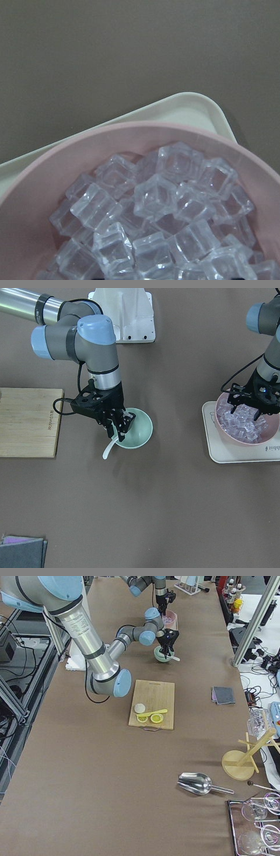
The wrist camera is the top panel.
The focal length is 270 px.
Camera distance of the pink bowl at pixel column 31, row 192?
6.7 in

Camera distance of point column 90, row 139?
6.4 in

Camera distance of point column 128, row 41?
10.7 in

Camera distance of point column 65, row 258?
7.5 in

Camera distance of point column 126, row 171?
7.7 in

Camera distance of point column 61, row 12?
11.0 in

